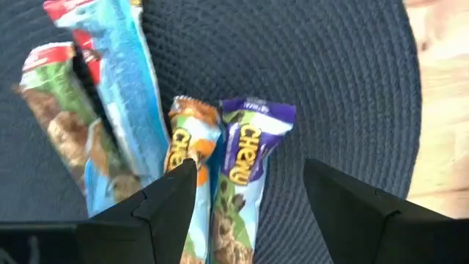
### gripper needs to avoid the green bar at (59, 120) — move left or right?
right

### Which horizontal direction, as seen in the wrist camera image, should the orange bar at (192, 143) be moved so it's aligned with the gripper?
right

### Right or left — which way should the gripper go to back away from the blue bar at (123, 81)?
right

